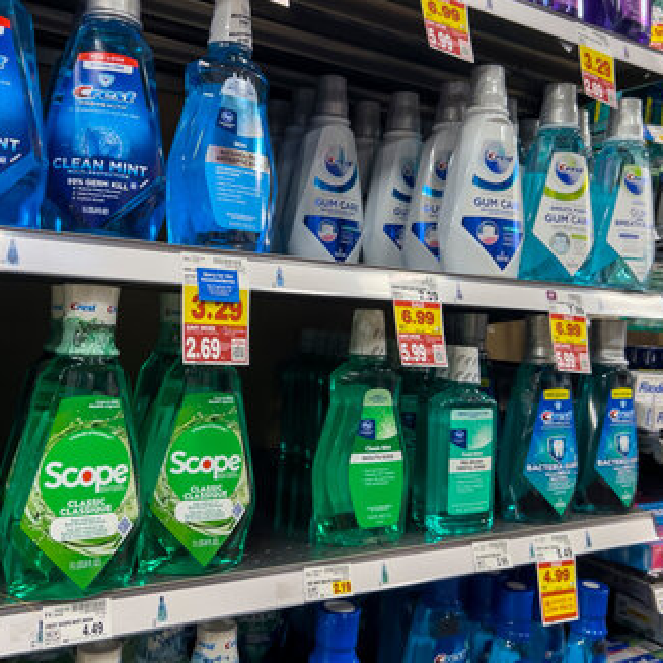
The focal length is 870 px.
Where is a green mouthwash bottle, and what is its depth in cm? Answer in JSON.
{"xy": [76, 467], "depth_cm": 73.4}
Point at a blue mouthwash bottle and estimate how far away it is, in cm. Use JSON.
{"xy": [106, 118], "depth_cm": 77.4}
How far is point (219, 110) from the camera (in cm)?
82.7
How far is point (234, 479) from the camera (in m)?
0.815
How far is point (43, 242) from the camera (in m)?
0.696
